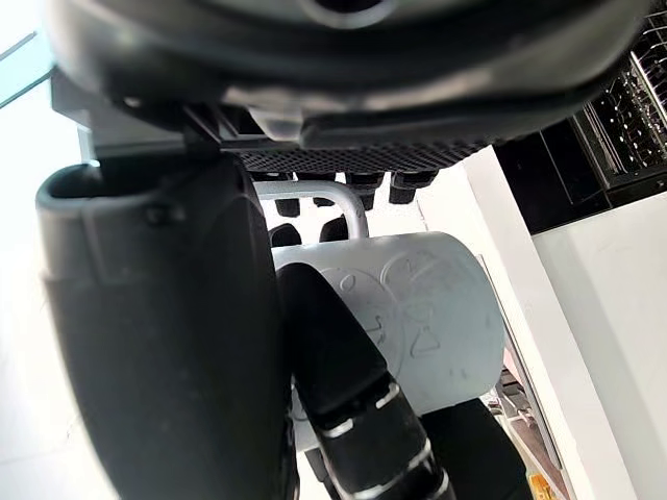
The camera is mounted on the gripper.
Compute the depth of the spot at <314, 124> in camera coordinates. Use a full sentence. The range from the camera to the spot at <314, 124> is 5.3 centimeters.
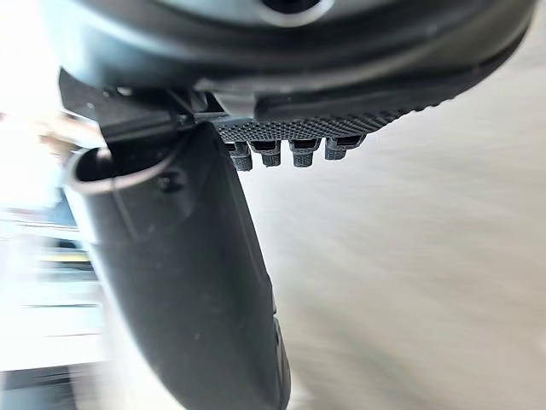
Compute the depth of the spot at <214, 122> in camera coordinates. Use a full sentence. The range from the camera to the spot at <214, 122> is 6.7 centimeters.
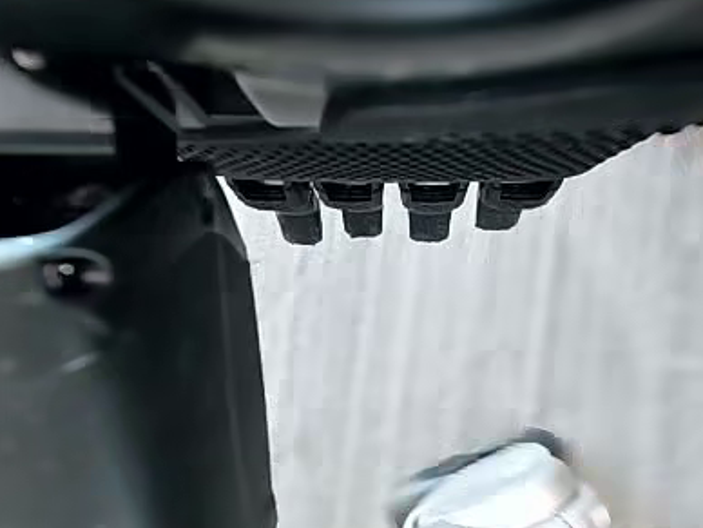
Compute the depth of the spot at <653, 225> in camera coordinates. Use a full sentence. The range from the camera to the spot at <653, 225> is 63.5 centimeters.
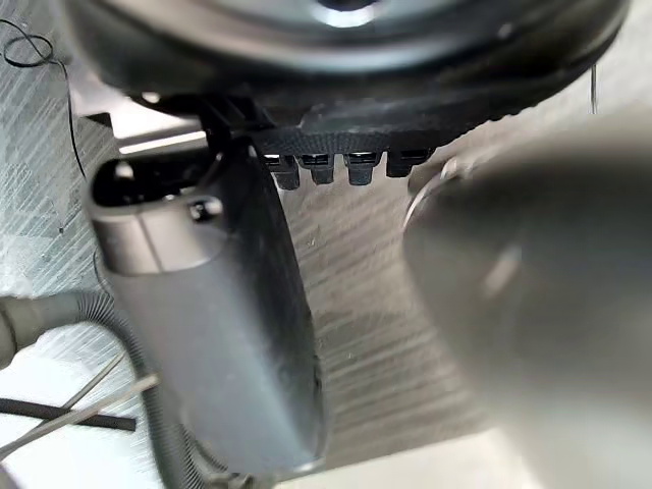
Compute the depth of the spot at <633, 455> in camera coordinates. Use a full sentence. The range from the camera to the spot at <633, 455> is 14.0 centimeters.
